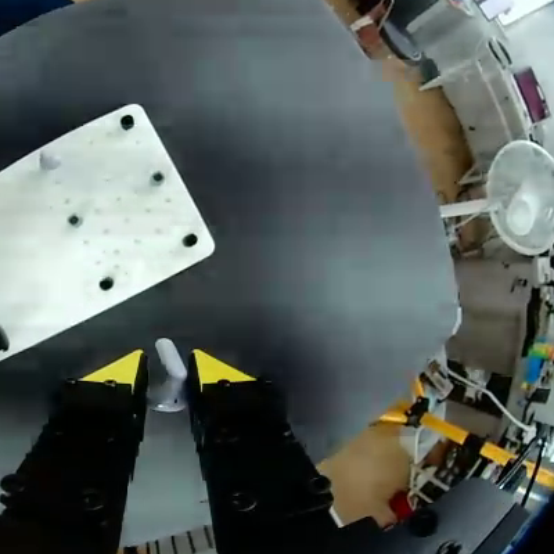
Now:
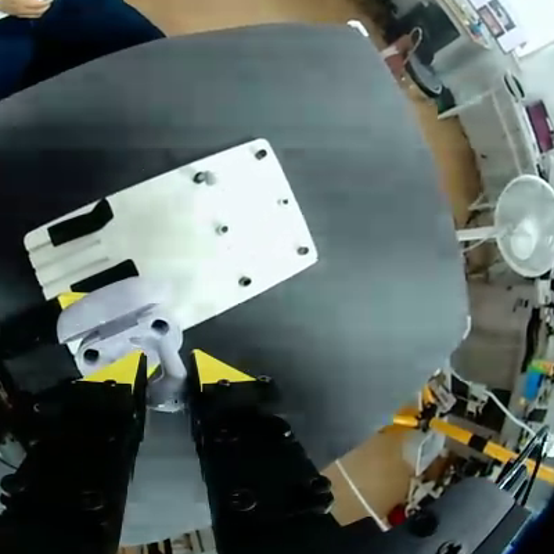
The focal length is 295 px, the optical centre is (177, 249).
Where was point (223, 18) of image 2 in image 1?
out of view
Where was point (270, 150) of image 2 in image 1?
[142, 115]
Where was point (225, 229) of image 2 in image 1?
[75, 219]
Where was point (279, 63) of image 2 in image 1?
[174, 15]
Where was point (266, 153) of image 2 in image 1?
[134, 119]
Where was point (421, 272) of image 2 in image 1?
[389, 259]
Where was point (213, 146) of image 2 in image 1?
[73, 120]
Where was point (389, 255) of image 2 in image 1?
[338, 239]
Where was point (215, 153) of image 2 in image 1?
[74, 128]
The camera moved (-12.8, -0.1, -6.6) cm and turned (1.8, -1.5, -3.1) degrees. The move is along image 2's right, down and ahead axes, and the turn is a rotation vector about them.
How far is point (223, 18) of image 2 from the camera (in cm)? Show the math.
In image 1: out of view, so can't triangulate
Depth by eye ≈ 117.2 cm
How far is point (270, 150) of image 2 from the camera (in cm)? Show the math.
In image 1: (142, 115)
Lens distortion: too large to triangulate
Depth by eye ≈ 32.3 cm
